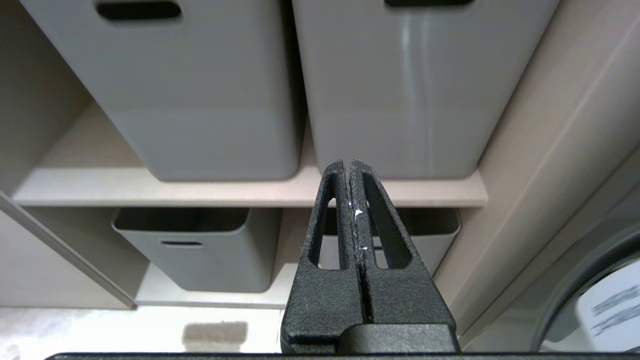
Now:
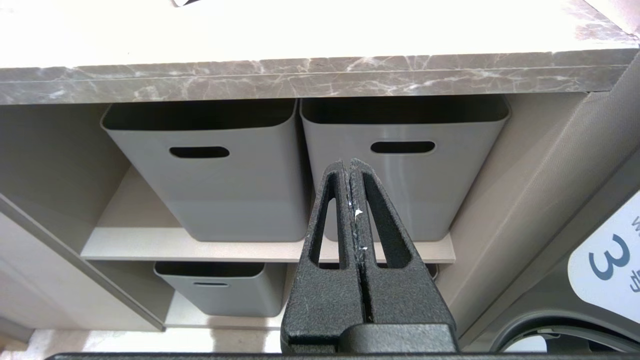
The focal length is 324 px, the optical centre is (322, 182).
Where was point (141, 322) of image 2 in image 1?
[105, 296]
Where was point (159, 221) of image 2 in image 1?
[116, 162]
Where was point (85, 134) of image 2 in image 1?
[18, 46]
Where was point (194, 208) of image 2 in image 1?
[149, 125]
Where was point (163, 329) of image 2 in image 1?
[133, 306]
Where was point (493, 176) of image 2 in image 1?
[557, 52]
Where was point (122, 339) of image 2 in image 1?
[87, 318]
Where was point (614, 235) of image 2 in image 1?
out of view
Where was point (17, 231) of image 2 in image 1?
out of view
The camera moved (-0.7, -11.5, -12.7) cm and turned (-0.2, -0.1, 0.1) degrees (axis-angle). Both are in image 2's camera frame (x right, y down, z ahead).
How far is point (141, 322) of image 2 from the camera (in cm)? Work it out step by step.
Match in image 1: (105, 296)
Lens distortion: small
With the camera's turn undone = (105, 296) rotated by (0.2, 0.1, -0.1) degrees = (106, 295)
Disparity in x = 106 - 141 = -35 px
Pixels from centre = 106 - 322 = -216 px
Depth = (focal length * move right - pixels from centre * move ahead) / disparity = (324 * (-0.7) - (-216) * (-12.7)) / (-35) = (-226.8 - 2743.2) / (-35) = -2970 / (-35) = 84.9 cm
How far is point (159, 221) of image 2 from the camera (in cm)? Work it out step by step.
Match in image 1: (116, 162)
Lens distortion: small
With the camera's turn undone = (116, 162) rotated by (0.2, 0.1, -0.1) degrees = (117, 161)
Disparity in y = 161 - 221 = -60 px
Pixels from centre = 161 - 182 = -21 px
Depth = (focal length * move down - pixels from centre * move ahead) / disparity = (324 * (-11.5) - (-21) * (-12.7)) / (-60) = (-3726 - 266.7) / (-60) = -3992.7 / (-60) = 66.5 cm
